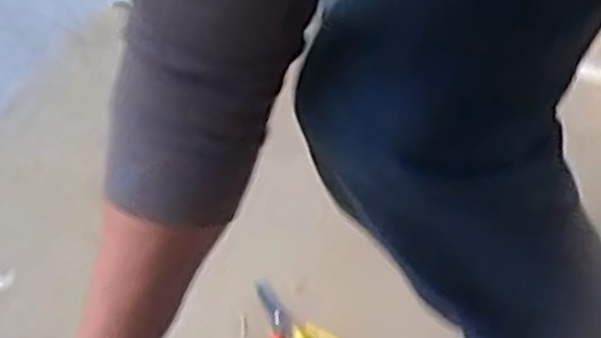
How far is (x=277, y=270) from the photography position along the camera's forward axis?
915mm

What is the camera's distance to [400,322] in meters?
0.920

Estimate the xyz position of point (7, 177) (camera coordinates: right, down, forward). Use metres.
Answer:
(-0.472, 0.014, 1.155)

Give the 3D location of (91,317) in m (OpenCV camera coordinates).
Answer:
(-0.133, 0.095, 0.467)

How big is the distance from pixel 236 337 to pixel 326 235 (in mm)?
164

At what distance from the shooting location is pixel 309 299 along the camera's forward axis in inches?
35.97

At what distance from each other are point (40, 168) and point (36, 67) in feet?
1.496

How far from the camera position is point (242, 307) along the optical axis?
893 mm

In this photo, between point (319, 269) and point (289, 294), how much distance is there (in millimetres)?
49

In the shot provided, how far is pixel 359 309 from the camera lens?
91.9 centimetres

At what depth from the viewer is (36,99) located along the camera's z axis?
140.8cm

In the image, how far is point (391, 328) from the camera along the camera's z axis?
0.918 meters

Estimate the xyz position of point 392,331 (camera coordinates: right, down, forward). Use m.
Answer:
(0.106, 0.191, 0.917)

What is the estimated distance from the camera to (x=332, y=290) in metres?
0.920

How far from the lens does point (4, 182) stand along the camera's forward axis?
1143 millimetres

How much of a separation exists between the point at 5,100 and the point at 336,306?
83.5cm
